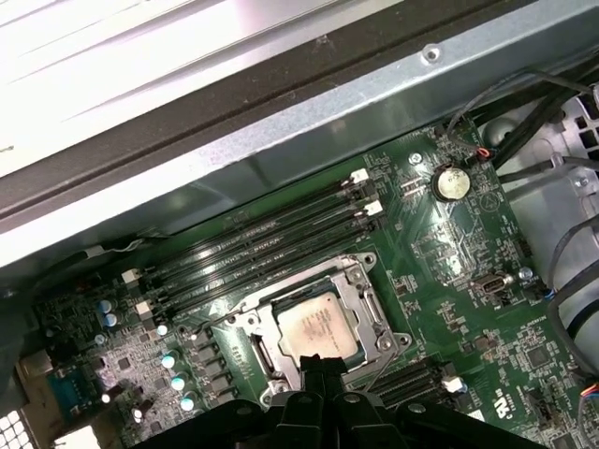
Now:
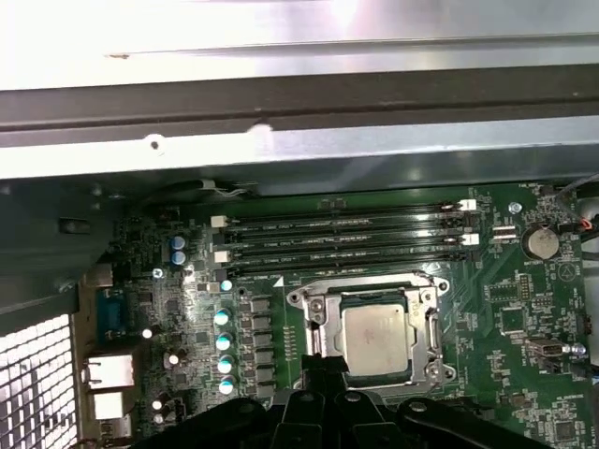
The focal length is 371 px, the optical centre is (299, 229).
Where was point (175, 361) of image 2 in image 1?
[139, 414]
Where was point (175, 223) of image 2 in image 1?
[100, 288]
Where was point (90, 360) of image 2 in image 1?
[56, 442]
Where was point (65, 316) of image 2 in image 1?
[14, 413]
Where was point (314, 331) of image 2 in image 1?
[259, 344]
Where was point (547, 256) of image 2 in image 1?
[462, 195]
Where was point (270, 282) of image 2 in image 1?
[205, 312]
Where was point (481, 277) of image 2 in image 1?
[405, 237]
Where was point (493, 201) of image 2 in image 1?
[392, 160]
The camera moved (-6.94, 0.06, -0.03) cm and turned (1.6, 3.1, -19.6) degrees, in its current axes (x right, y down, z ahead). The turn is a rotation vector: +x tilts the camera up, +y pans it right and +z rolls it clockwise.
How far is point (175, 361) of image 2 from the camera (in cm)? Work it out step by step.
Same point in image 1: (139, 414)
Lens distortion: small
Without the rotation = (139, 414) rotated by (-1.6, -3.1, 19.6) degrees = (55, 362)
Shift in x = 55 - 175 = -120 px
Pixels from centre = 55 - 299 = -244 px
Depth = (focal length * move right - pixels from centre * move ahead) / shift = (371 * (-6.94) - (-244) * (-0.03)) / (-120) = (-2574.74 - 7.32) / (-120) = -2582.06 / (-120) = 21.5 cm
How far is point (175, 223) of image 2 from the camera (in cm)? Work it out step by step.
Same point in image 1: (100, 288)
Lens distortion: small
Without the rotation = (100, 288) rotated by (-1.6, -3.1, 19.6) degrees = (63, 224)
Shift in x = 63 - 175 = -112 px
Pixels from centre = 63 - 299 = -236 px
Depth = (focal length * move right - pixels from centre * move ahead) / shift = (371 * (-6.94) - (-236) * (-0.03)) / (-112) = (-2574.74 - 7.08) / (-112) = -2581.82 / (-112) = 23.1 cm
